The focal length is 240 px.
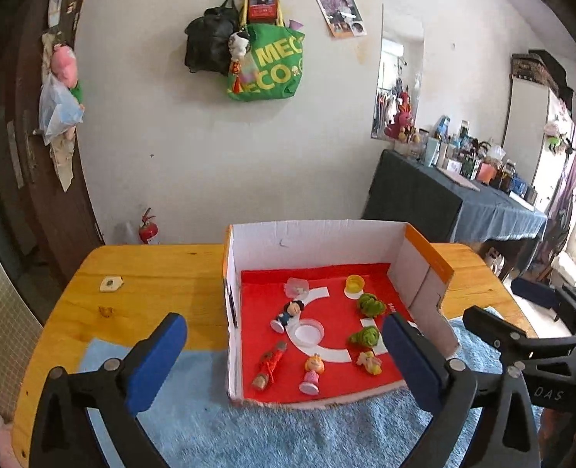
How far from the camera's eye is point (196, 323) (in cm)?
30.4

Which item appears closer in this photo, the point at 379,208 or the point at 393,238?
the point at 393,238

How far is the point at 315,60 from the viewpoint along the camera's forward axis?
0.937 metres

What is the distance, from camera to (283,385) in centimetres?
23.4

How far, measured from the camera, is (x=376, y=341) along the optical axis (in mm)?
274

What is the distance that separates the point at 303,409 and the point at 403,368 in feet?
0.613

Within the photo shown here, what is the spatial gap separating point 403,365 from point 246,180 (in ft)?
4.125

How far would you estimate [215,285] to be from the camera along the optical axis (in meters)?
0.376

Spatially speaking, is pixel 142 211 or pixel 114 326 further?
pixel 142 211

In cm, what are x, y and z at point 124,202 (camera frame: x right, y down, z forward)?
(-97.2, -20.3, 117.1)

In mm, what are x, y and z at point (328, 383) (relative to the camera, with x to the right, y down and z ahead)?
(49, 174, 235)

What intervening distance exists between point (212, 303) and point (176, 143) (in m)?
1.043

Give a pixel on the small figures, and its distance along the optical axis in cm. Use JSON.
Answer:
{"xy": [312, 373], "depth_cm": 23.9}

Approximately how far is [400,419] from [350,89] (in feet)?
4.213

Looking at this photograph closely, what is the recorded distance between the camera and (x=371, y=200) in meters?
1.370

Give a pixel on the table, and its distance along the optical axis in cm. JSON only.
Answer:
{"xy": [160, 265], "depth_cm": 40.2}

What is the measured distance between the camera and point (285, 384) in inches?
9.27

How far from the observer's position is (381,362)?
0.247m

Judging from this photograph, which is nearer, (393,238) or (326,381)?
(326,381)
